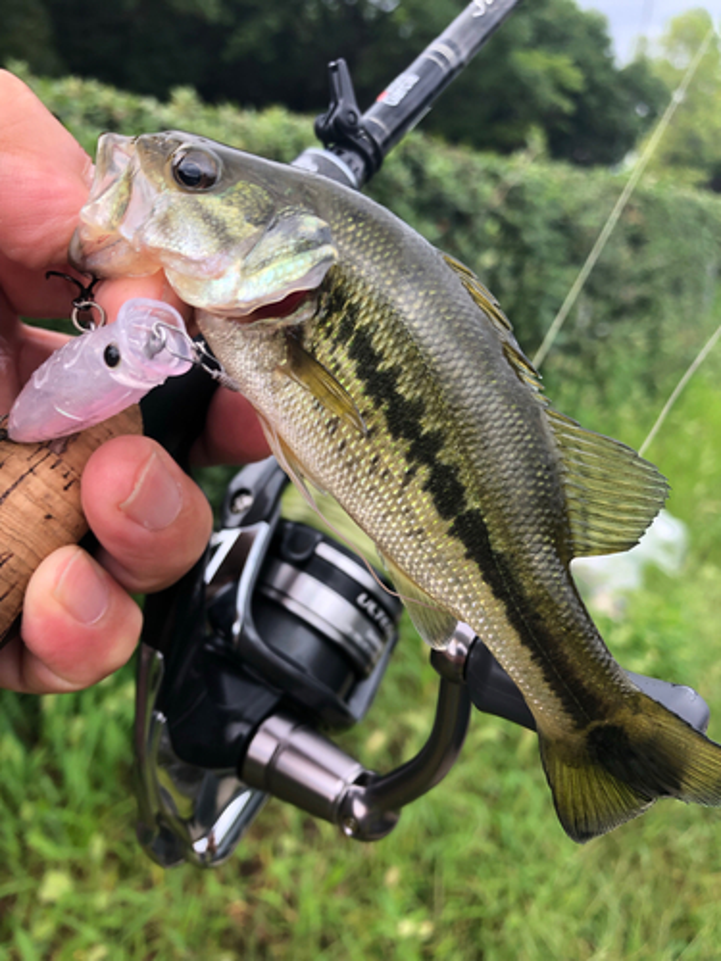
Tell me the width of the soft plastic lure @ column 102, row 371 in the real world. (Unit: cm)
1.5cm
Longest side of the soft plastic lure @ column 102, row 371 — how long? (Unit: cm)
3.6cm
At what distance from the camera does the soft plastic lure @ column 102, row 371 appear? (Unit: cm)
15.5cm
